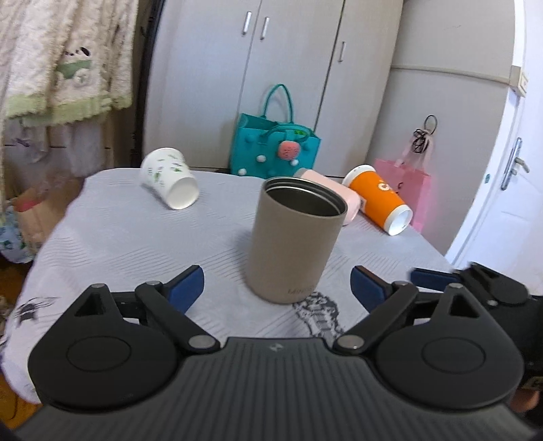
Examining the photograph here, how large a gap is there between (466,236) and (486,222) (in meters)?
0.123

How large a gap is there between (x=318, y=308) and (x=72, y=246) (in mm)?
272

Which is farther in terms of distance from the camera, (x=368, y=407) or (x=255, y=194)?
(x=255, y=194)

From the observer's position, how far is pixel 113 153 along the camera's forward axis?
945 millimetres

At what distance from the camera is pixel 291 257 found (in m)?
0.202

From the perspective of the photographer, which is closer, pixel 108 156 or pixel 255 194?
pixel 255 194

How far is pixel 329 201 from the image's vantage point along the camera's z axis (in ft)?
0.721

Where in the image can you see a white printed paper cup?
(170, 181)

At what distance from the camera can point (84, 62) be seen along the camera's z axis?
408 mm

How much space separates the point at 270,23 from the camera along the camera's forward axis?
0.775 metres

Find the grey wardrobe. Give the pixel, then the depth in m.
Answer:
[288, 68], 0.895 m

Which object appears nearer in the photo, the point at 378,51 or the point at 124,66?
the point at 124,66

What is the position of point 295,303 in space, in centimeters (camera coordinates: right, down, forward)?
(2.0, 9.1, 23.6)

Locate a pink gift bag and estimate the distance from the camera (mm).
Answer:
(411, 190), 890 mm

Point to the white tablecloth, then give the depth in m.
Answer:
(119,244), 0.240 m

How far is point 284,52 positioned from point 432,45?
68.6 centimetres

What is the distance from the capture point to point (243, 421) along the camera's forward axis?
0.116ft

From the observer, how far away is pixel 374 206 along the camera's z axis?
429 millimetres

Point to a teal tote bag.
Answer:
(275,149)

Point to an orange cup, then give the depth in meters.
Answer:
(378, 198), 0.425 meters

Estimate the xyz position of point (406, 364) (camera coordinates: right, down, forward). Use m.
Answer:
(0.032, 0.038, 0.047)

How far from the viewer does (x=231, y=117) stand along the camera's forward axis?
3.020 ft

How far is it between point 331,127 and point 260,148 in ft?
1.460
